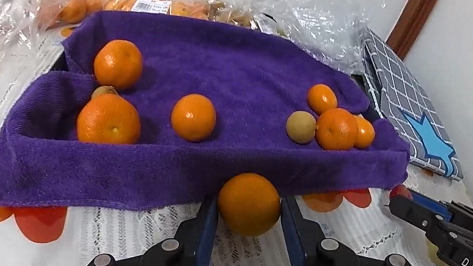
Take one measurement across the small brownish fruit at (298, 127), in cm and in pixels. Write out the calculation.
Actual size ≈ 2.6 cm
Opposite edges: (285, 127), (315, 127)
Apparent size = 315 - 285 = 30 px
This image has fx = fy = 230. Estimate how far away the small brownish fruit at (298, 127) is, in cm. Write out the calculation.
Depth = focal length × actual size / apparent size = 230 × 2.6 / 30 = 19.9 cm
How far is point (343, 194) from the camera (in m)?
0.185
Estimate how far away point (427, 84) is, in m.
0.489
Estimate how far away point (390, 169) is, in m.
0.195
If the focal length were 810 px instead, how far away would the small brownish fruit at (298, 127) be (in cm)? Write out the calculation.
Depth = focal length × actual size / apparent size = 810 × 2.6 / 30 = 70.2 cm
